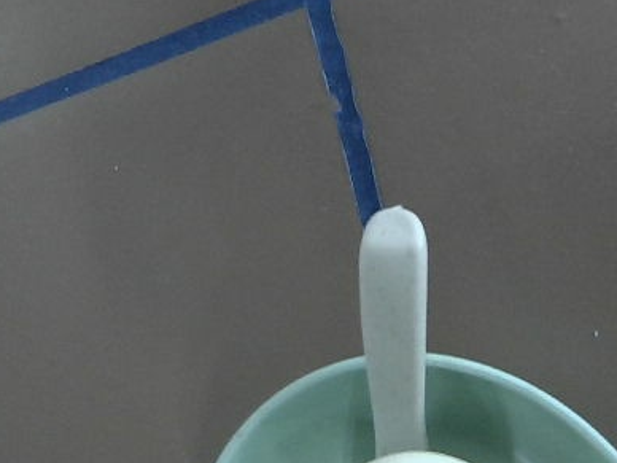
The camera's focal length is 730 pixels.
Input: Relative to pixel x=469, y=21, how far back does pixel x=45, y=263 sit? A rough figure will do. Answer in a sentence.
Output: The distance from the camera to pixel x=45, y=263 exceeds that to pixel x=469, y=21 by 7 cm.
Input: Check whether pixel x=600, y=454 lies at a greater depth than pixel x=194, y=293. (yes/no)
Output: no
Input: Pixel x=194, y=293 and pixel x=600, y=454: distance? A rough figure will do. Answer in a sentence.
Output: The Euclidean distance from pixel x=194, y=293 to pixel x=600, y=454 measures 16 cm.
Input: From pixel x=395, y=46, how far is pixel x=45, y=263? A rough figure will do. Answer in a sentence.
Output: From pixel x=395, y=46 to pixel x=45, y=263 it is 17 cm.
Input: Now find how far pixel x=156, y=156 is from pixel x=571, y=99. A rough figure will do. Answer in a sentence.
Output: From pixel x=571, y=99 to pixel x=156, y=156 it is 16 cm.
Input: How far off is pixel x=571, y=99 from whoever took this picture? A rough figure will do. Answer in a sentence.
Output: The distance between the camera and pixel x=571, y=99 comes out to 24 cm.
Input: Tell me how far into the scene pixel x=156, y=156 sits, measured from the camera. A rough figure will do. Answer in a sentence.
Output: Measured from the camera, pixel x=156, y=156 is 29 cm away.
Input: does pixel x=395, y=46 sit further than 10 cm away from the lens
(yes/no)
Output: yes
